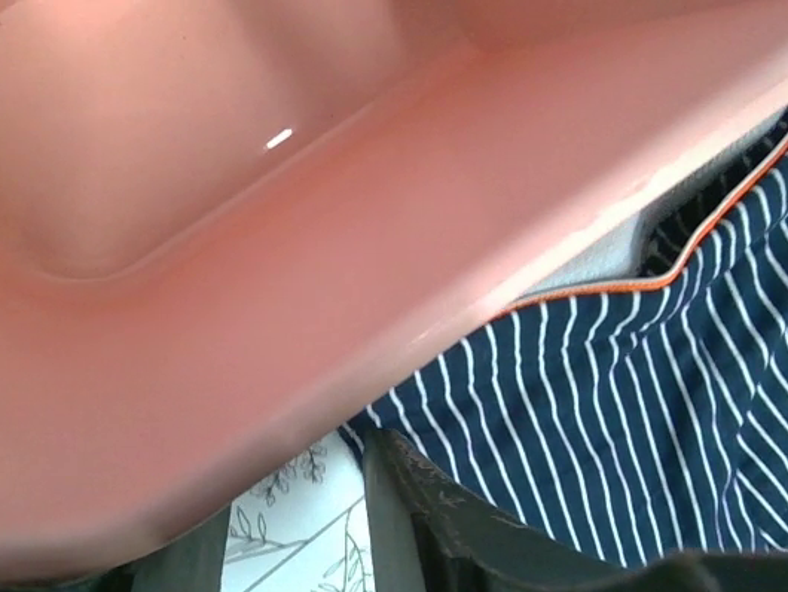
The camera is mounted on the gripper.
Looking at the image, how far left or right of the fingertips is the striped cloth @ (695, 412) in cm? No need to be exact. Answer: 11 to the right
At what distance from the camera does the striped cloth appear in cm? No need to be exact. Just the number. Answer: 18
